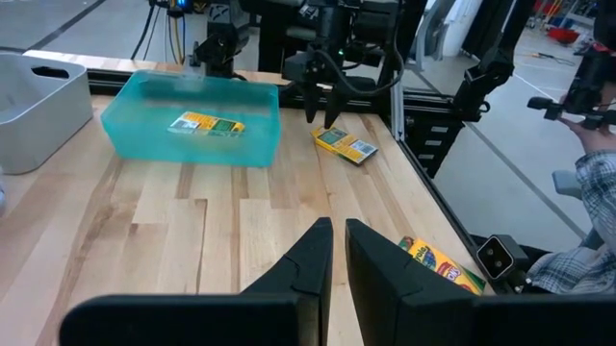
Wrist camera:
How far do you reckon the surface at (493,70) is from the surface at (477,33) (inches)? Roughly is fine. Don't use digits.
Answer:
One hundred twenty inches
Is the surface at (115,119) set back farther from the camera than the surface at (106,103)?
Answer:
No
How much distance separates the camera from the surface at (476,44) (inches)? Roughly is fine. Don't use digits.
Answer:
One hundred twenty-six inches
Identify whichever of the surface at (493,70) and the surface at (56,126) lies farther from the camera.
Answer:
The surface at (493,70)
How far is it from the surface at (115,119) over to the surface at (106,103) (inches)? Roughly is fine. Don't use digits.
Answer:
Six inches
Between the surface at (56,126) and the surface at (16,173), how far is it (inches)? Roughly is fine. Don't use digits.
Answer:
Three inches
